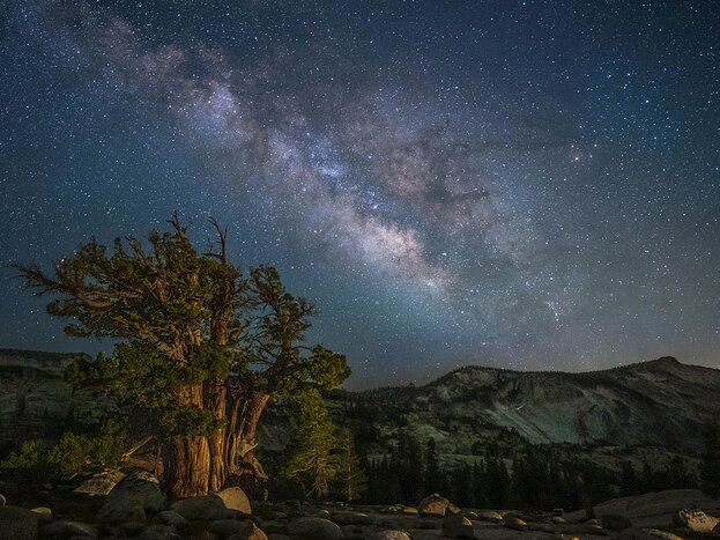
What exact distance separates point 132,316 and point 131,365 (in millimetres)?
2670

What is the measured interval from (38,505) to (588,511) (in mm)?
35033

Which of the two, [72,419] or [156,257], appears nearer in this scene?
[156,257]

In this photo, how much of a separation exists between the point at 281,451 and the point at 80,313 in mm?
65307

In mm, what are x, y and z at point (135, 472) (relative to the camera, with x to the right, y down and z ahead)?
(-10744, 9714, 21214)

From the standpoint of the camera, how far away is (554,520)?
97.8ft

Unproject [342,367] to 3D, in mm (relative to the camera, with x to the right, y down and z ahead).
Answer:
(-949, 5311, 24059)

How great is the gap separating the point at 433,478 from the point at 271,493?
35.6 meters

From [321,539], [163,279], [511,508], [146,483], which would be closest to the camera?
[321,539]

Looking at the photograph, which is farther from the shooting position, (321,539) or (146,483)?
(146,483)

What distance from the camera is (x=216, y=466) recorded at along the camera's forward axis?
22.4m

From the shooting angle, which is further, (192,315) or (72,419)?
(72,419)

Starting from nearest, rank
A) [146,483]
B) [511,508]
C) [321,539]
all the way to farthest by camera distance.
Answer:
[321,539]
[146,483]
[511,508]

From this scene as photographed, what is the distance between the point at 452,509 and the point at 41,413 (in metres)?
73.1

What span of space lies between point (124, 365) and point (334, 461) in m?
27.8

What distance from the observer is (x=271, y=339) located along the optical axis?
81.4 ft

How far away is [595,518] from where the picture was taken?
101 feet

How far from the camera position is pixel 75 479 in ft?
76.3

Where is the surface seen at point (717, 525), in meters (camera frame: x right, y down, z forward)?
(14.48, 10.38, 17.87)

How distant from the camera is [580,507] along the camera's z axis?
73.2 metres

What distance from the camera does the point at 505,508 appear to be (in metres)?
68.7

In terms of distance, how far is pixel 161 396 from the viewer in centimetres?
2020

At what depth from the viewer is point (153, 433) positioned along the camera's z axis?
2093 centimetres
